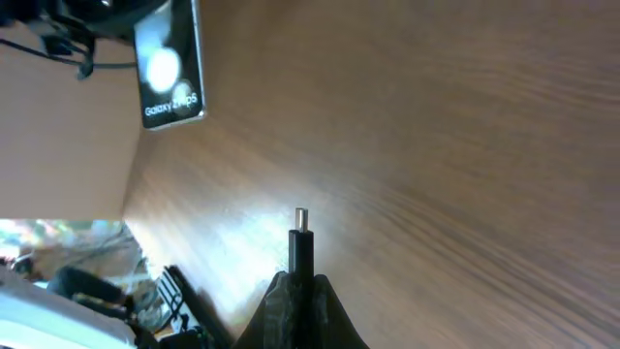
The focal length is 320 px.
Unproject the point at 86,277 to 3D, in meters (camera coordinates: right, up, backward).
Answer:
(-1.139, -0.538, -1.609)

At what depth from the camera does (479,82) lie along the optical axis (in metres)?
0.310

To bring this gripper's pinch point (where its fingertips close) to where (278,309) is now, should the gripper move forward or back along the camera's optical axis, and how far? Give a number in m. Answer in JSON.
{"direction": "back", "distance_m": 0.026}

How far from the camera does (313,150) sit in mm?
443

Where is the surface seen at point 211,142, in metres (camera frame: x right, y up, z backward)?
(-0.188, 0.060, -0.618)

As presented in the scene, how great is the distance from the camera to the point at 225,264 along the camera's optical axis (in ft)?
1.826

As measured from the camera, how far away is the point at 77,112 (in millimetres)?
752

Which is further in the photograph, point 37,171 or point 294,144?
point 37,171

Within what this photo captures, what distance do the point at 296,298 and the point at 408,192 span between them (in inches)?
11.31

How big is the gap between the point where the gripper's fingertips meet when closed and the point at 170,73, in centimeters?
21.7

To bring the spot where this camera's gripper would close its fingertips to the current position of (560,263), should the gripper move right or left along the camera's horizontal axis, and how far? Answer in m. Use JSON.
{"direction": "right", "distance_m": 0.208}

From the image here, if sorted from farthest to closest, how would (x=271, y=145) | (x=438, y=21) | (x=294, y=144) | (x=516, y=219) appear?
(x=271, y=145)
(x=294, y=144)
(x=438, y=21)
(x=516, y=219)

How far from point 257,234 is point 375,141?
24.7cm

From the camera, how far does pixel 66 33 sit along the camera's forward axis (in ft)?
1.000

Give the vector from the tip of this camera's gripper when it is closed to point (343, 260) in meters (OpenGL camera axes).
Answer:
(0.045, -0.073, -0.299)

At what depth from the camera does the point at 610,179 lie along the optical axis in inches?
9.49

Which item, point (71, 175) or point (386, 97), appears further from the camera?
point (71, 175)

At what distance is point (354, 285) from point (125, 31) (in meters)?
0.352

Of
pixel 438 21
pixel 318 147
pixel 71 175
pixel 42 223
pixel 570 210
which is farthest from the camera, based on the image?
pixel 42 223

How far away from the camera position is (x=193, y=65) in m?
0.233

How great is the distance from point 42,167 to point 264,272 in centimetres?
64.8

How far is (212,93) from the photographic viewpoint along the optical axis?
636 millimetres

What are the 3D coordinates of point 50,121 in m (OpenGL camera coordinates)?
(-0.596, 0.121, -0.723)

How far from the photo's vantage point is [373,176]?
0.377m

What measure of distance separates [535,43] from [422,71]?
103 mm

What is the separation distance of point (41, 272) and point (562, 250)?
2.519 meters

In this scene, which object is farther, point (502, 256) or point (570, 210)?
point (502, 256)
